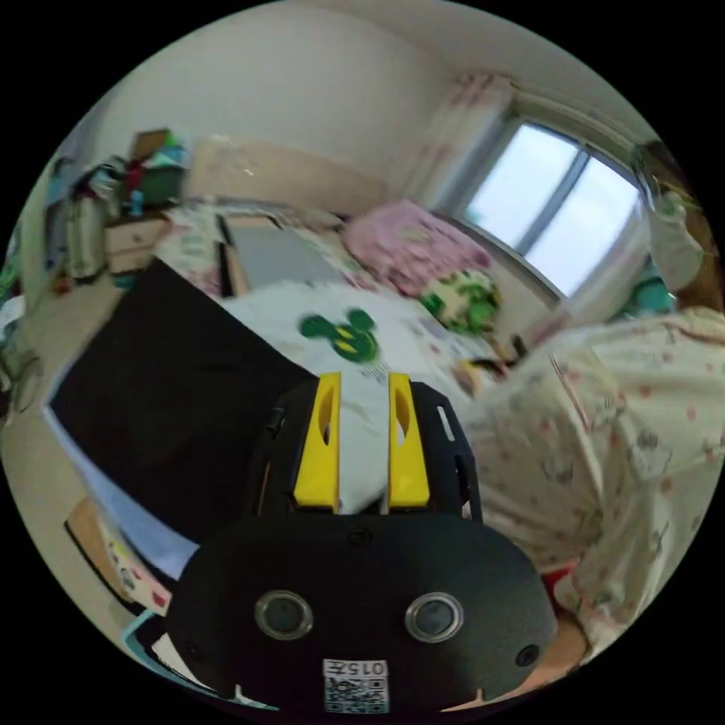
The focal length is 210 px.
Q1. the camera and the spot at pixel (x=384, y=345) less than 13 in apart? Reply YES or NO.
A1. NO

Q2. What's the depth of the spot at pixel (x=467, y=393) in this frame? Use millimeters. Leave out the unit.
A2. 854

